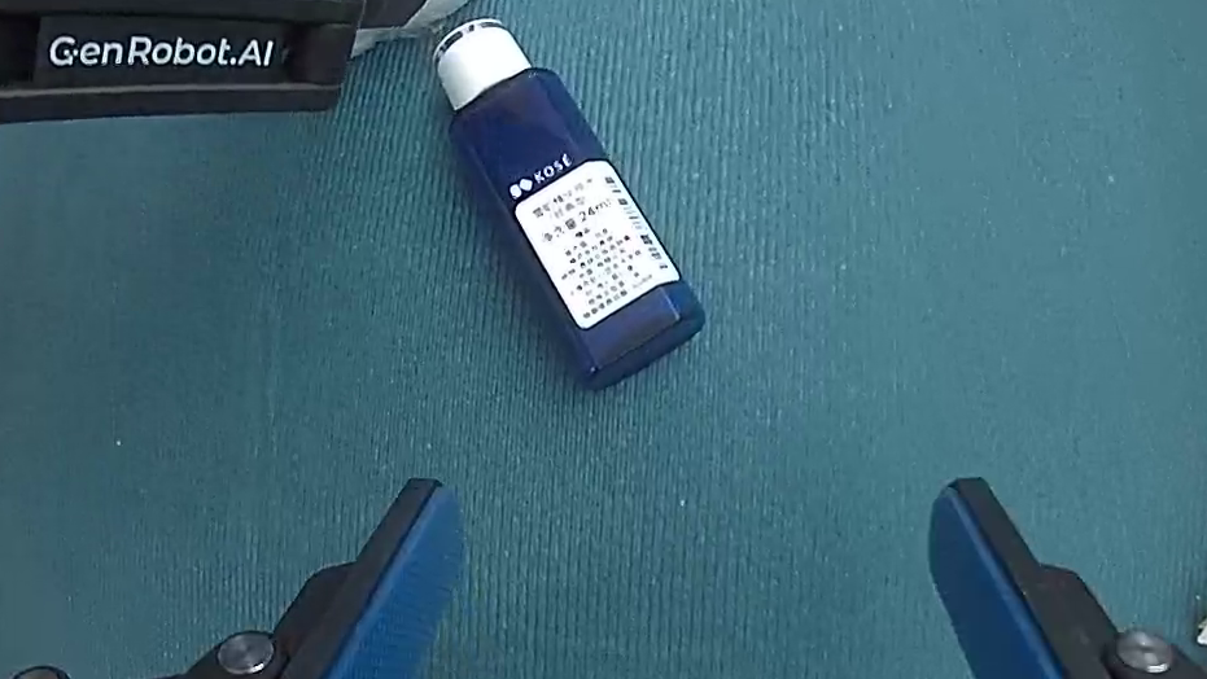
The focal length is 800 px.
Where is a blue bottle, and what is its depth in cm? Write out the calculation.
Pixel: (612, 290)
Edges: (500, 225), (611, 163)
Span in the image = sqrt((611 - 500)**2 + (225 - 163)**2) = 127 px
Physical span ~ 2.6 cm
Depth = focal length * physical span / span in the image = 800 * 2.6 / 127 = 16.4 cm
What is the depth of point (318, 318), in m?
0.182
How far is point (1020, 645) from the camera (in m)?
0.080
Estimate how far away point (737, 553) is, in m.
0.164
